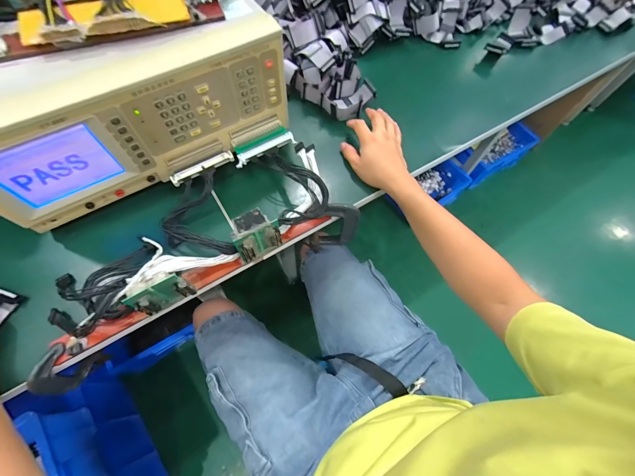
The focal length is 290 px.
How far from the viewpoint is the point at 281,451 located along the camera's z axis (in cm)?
43.0

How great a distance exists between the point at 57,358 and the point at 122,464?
0.68 meters

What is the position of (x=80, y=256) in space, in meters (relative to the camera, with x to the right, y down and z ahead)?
(-0.352, 0.027, 0.434)

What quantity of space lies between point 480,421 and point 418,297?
3.339ft

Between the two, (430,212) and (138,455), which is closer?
(430,212)

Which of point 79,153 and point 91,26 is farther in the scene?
point 79,153

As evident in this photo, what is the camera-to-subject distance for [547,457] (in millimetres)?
219

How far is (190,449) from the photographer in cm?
100.1

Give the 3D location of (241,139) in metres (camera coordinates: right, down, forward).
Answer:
(-0.128, -0.166, 0.490)

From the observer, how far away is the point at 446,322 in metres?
1.23

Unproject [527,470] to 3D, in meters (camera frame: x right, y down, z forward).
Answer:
(0.156, 0.173, 0.216)

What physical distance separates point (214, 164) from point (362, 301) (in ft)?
1.19

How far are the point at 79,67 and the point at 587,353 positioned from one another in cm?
62.9

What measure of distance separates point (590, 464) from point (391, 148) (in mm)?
419

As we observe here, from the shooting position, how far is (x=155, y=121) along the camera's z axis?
388 mm

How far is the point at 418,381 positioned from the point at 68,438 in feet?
2.43

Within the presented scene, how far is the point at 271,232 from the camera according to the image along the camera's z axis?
39.3 centimetres

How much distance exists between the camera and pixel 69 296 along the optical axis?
389mm

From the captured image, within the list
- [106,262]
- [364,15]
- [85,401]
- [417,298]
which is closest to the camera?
[106,262]

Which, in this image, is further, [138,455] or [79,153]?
[138,455]

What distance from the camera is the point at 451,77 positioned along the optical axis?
29.23 inches

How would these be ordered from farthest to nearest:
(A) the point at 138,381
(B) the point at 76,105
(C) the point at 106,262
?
(A) the point at 138,381
(C) the point at 106,262
(B) the point at 76,105

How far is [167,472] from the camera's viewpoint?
92.6cm
